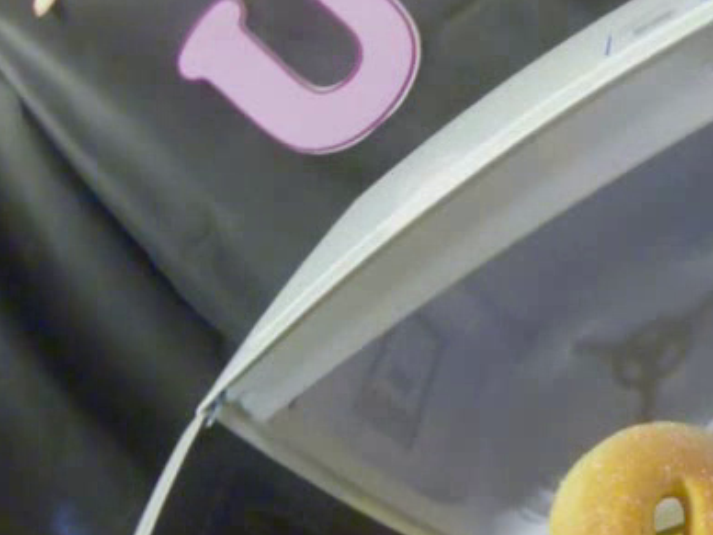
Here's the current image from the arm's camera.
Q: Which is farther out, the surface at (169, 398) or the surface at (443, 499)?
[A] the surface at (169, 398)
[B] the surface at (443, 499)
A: A
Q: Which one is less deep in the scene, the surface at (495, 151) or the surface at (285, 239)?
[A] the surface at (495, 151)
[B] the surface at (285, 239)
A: A
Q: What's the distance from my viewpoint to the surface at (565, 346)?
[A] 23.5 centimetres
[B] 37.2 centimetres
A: B
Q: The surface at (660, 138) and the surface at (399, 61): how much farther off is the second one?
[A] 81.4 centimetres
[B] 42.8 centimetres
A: B
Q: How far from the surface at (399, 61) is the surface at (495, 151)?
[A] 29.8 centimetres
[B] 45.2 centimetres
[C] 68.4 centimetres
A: B
